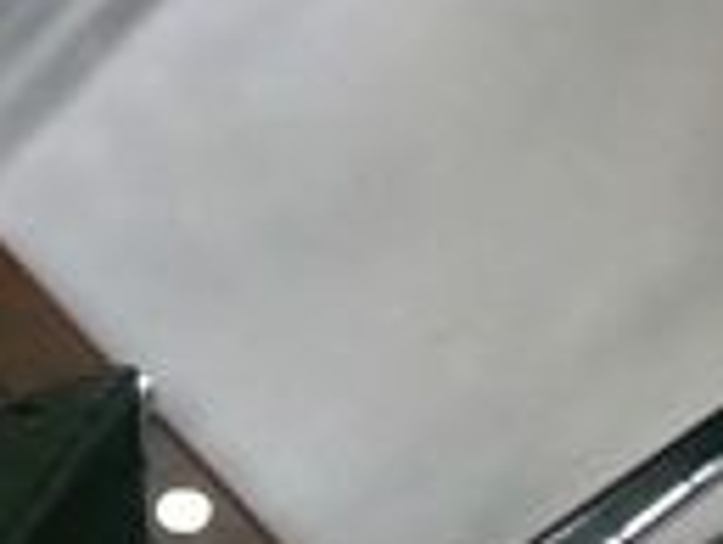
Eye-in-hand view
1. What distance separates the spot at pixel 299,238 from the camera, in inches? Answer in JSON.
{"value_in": 7.7}
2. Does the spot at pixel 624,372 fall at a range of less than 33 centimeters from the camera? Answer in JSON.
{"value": true}
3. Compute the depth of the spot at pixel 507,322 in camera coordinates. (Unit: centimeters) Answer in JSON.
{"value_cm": 18.8}
